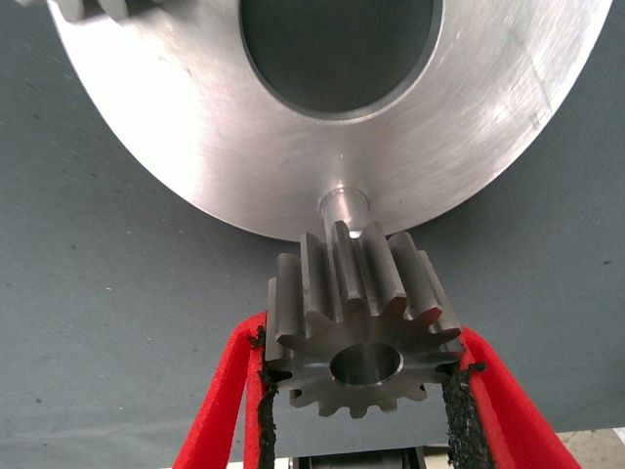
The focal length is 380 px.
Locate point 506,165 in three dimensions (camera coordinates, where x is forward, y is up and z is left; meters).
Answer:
(0.123, 0.024, -0.061)

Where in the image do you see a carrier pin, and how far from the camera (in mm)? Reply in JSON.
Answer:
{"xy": [344, 203], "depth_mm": 117}

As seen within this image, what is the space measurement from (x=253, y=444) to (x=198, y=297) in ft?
0.303

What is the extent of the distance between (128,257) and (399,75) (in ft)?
0.365

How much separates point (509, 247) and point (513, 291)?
0.026m

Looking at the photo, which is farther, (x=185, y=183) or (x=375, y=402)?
(x=185, y=183)

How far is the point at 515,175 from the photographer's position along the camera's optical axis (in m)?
0.130

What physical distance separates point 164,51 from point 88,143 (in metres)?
0.039

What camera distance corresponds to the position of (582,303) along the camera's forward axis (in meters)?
0.173

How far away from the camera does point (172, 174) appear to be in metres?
0.113

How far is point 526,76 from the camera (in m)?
0.106

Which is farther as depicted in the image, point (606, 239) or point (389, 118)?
point (606, 239)

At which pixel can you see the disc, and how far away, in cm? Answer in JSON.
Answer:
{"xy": [195, 137], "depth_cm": 10.8}

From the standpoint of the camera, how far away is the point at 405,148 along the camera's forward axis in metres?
0.116

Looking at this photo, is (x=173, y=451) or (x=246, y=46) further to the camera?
(x=173, y=451)

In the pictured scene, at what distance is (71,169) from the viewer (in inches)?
4.59

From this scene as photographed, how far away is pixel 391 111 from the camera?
0.360ft

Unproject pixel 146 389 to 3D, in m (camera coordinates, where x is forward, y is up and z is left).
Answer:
(0.186, -0.074, 0.085)

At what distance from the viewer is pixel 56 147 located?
0.112 metres
